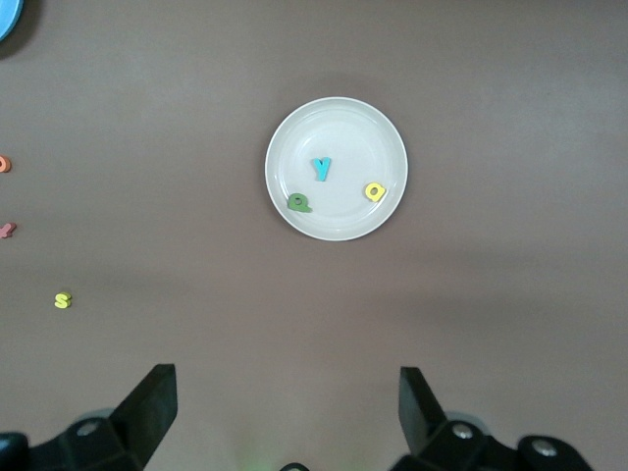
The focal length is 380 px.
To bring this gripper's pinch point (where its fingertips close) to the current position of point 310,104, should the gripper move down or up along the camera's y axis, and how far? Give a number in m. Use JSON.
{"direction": "up", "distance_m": 0.238}

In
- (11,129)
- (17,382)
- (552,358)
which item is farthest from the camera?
(17,382)

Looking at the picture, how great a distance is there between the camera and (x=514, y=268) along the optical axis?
22.46 inches

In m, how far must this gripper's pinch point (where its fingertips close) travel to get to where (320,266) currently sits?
0.417

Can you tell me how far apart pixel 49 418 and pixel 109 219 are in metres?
0.378

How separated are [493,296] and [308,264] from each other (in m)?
0.288

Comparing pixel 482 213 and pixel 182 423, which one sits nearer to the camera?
pixel 482 213

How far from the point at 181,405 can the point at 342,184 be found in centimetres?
45.7

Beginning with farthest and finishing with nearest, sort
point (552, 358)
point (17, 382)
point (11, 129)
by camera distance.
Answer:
point (17, 382) > point (552, 358) > point (11, 129)

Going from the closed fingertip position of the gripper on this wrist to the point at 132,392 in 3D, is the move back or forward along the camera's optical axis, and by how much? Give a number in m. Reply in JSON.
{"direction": "back", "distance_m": 0.039}

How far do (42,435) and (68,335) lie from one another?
0.202 m

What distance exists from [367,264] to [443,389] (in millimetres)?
246

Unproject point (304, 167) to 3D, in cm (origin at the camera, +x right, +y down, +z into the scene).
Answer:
(-1.7, -10.0, 54.7)

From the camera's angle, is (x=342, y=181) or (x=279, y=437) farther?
(x=279, y=437)

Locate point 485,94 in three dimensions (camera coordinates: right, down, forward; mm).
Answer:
(234, -197, 522)

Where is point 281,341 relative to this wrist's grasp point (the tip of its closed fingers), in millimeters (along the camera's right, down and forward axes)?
(-46, 108, 443)

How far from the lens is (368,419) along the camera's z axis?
0.630 metres

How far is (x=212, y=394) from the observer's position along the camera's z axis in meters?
0.631

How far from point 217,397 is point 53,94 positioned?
20.67 inches

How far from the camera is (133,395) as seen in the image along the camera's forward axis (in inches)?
4.88

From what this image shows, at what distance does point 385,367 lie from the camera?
0.610 metres

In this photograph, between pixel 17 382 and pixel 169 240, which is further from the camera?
pixel 17 382

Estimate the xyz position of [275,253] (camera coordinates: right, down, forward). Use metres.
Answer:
(-0.063, 0.025, 0.578)

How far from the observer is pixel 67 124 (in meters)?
0.544

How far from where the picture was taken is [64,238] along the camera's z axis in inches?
22.90

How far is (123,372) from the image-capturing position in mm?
627

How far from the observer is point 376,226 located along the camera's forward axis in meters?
0.544
